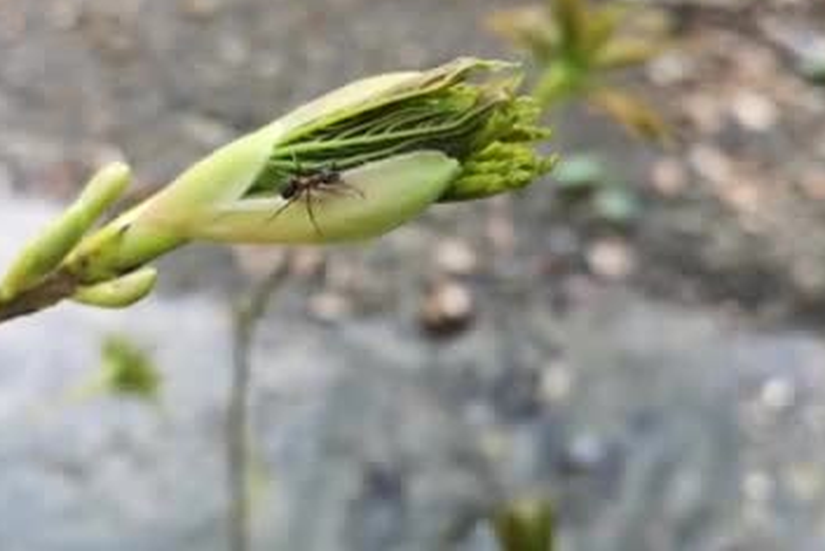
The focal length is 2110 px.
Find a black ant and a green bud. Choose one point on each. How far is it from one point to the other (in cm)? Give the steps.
Black ant: at (310, 186), depth: about 16.9 cm
Green bud: at (341, 167), depth: about 16.7 cm
Difference across the image: about 0.3 cm
Depth difference = 16.9 - 16.7 = 0.2 cm
Straight-line distance = sqrt(difference across the image^2 + depth difference^2) = sqrt(0.3^2 + 0.2^2) = 0.4 cm
